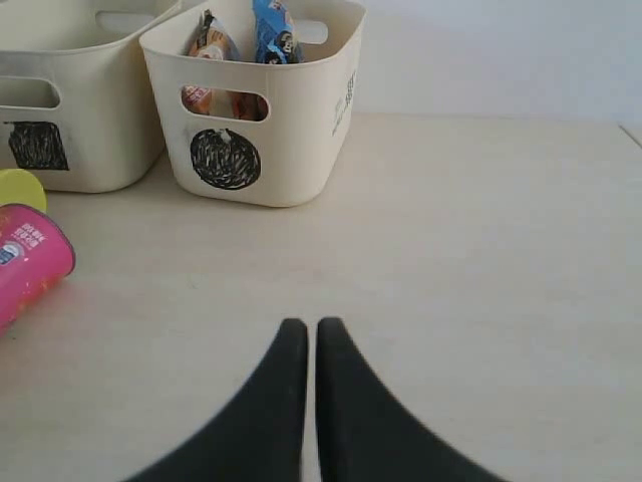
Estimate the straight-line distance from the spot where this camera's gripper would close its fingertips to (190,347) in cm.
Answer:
23.8

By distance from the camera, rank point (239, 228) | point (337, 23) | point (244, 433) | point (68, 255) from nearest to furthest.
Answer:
point (244, 433) < point (68, 255) < point (239, 228) < point (337, 23)

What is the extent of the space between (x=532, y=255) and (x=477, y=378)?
0.149 meters

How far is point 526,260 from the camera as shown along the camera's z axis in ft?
1.374

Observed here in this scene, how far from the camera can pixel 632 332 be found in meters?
0.357

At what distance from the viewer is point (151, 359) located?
0.327m

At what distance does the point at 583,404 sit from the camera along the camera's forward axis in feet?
1.012

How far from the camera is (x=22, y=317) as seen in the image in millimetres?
354

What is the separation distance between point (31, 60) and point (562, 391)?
45.2cm

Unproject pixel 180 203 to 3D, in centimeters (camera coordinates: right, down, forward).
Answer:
(-13.4, -1.7, 47.6)

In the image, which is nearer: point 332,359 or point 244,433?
point 244,433

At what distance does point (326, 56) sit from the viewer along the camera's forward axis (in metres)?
0.597

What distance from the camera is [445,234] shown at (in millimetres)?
446

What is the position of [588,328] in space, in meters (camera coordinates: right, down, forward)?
(0.193, 0.077, 0.359)

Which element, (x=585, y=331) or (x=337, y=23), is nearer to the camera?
(x=585, y=331)

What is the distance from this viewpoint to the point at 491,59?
60.9 cm

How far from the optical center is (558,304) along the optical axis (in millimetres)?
378

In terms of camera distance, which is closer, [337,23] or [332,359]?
[332,359]

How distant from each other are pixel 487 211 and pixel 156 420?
34.1 centimetres

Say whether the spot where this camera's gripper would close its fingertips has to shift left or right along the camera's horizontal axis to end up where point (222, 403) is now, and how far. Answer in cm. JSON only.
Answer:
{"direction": "left", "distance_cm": 5.9}

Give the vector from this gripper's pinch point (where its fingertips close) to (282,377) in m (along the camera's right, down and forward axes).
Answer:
(-0.006, -0.005, -0.033)

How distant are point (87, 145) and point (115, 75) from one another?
2.68 inches

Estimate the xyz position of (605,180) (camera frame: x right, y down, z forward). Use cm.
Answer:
(30.4, -4.4, 53.1)

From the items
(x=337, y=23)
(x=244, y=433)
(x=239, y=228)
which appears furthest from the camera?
(x=337, y=23)

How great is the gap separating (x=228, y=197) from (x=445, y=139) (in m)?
0.287

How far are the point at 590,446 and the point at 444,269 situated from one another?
0.159 m

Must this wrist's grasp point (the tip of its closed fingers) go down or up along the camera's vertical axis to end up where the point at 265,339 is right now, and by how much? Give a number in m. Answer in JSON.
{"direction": "down", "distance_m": 0.050}
